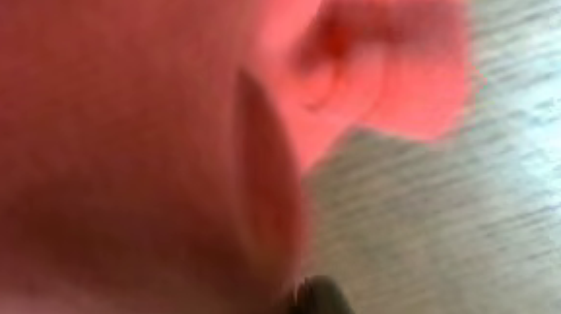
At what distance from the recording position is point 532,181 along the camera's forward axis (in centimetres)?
10.5

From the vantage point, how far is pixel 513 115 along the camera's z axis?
0.326ft

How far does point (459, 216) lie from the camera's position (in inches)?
4.24

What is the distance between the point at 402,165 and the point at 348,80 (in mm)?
21

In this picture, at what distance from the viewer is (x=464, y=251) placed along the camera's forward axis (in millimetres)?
111

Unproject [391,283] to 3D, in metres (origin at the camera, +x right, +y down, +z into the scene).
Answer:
(0.020, 0.023, 0.113)

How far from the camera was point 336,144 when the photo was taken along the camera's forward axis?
9.9cm

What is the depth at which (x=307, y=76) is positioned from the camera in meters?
0.088

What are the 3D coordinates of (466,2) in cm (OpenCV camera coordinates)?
(2.7, -2.3, 9.0)

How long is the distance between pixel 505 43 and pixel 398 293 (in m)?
0.048

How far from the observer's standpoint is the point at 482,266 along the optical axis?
113 mm

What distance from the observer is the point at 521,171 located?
10.4cm

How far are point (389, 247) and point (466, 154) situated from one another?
0.021 meters

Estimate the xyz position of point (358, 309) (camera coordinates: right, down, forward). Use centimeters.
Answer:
(1.4, 2.7, 11.5)

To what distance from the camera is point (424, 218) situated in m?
0.107
